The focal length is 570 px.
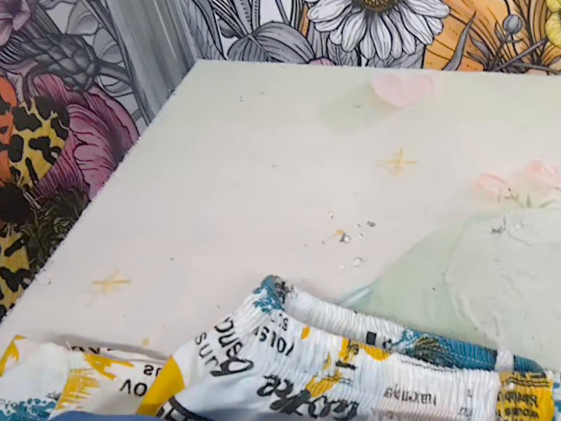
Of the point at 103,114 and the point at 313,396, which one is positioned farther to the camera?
the point at 103,114

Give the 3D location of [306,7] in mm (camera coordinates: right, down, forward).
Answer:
(28, -159, 517)

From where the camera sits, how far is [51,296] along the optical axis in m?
0.379

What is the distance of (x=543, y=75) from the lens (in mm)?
467

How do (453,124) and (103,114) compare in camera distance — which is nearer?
(453,124)

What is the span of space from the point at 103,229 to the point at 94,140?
124 millimetres

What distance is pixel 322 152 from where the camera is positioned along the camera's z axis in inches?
17.03

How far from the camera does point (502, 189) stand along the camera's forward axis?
0.363 meters

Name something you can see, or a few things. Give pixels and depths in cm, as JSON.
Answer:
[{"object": "white newspaper-print garment", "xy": [379, 379], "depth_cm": 23.4}]

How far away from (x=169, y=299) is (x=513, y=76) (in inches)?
12.42

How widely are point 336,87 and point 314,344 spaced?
0.295m

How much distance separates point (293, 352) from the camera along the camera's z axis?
0.242 m

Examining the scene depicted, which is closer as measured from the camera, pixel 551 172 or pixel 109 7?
pixel 551 172

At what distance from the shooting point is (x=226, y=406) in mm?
242

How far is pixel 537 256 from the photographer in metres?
0.315

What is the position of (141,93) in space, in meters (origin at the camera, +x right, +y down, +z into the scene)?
(-0.113, -0.093, 0.576)

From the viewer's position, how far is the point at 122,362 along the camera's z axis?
0.301 meters

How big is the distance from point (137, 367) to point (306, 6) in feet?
1.089
